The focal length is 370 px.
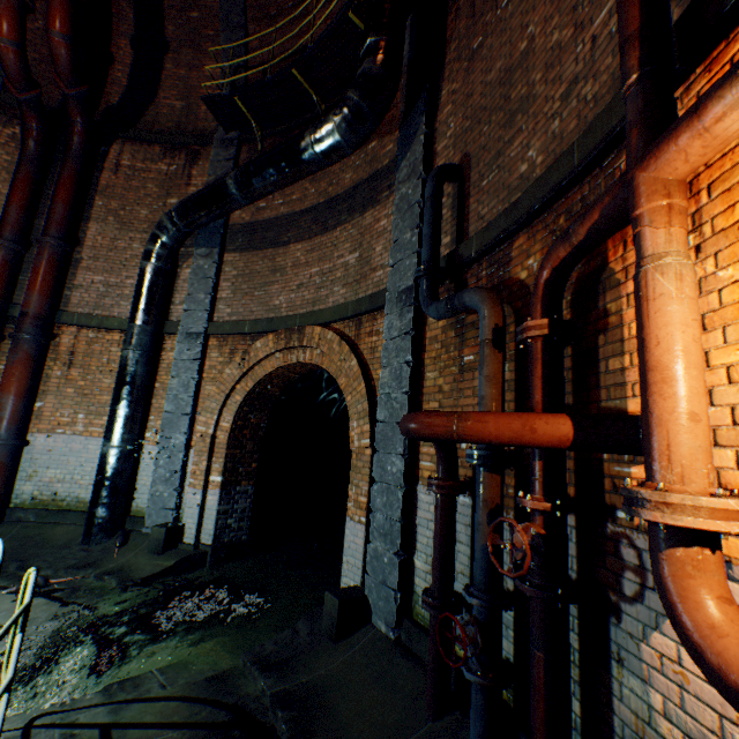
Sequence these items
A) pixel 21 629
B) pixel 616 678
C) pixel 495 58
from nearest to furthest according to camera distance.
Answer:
1. pixel 616 678
2. pixel 21 629
3. pixel 495 58

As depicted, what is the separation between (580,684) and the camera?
229 cm

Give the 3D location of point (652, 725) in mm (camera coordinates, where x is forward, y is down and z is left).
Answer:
(1827, 1761, -1402)

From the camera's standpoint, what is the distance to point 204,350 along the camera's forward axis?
8156 mm

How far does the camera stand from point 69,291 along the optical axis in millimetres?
8547

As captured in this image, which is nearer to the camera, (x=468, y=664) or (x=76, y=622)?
(x=468, y=664)

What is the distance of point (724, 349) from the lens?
1669 millimetres

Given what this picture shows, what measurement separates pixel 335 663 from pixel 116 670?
105 inches

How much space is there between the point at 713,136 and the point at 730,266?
589 millimetres

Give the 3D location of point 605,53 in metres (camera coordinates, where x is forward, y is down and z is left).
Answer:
(2.70, -2.30, -1.72)

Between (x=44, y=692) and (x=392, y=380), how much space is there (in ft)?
17.4

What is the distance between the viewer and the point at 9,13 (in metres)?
6.78

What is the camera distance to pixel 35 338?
767 centimetres

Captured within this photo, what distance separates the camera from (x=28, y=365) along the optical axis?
7.57 metres

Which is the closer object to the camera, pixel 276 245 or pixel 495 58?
pixel 495 58

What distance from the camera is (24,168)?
8.12 meters

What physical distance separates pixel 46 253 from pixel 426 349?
8.57 meters

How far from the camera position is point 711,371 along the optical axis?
1721 mm

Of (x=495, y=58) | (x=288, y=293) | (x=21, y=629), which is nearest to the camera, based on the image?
(x=21, y=629)

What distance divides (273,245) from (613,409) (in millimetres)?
7584

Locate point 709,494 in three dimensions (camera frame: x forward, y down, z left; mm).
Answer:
(1348, 457, -1240)

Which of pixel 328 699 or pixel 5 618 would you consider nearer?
pixel 328 699

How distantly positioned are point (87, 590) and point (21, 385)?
446cm
